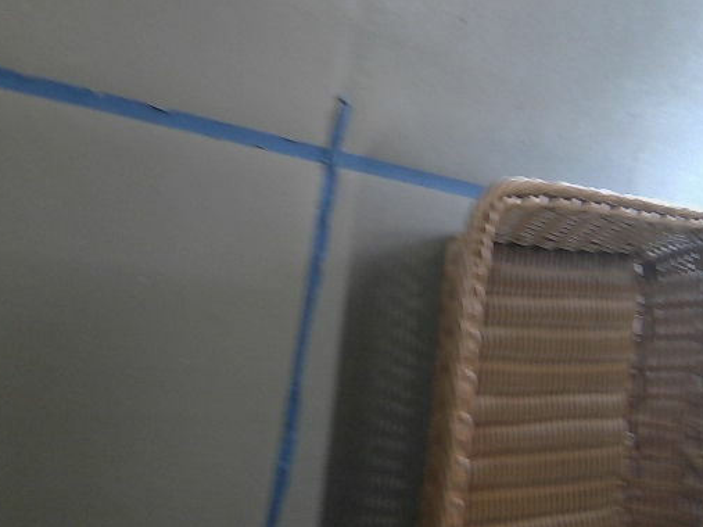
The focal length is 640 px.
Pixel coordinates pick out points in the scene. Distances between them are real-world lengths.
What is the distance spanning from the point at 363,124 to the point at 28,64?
7.13 inches

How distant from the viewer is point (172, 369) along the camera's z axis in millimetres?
341

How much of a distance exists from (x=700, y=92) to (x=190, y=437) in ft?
1.598

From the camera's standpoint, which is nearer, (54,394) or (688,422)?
(54,394)

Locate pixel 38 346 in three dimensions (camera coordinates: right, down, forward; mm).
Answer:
(-150, 40, 312)

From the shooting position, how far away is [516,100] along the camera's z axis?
1.456ft

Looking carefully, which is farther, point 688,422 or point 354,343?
point 688,422

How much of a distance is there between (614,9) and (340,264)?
306 millimetres

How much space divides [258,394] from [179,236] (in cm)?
9.7

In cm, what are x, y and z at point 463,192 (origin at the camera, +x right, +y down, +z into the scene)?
(7.4, -4.7, 42.1)

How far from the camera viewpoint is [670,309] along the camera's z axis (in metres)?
0.477

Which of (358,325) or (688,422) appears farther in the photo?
(688,422)

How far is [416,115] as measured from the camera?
404mm

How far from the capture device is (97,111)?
0.321 metres

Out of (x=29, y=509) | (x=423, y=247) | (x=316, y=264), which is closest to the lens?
(x=29, y=509)

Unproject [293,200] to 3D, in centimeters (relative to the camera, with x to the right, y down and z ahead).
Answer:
(-3.3, -3.6, 36.7)

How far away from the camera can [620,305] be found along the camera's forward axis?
482mm

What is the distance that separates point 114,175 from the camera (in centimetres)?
32.5

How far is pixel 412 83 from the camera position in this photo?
1.322 ft

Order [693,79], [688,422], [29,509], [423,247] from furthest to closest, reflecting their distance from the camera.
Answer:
[693,79], [688,422], [423,247], [29,509]

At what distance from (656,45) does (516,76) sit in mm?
153

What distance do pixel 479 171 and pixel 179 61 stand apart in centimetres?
20.2

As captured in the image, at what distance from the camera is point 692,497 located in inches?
17.96
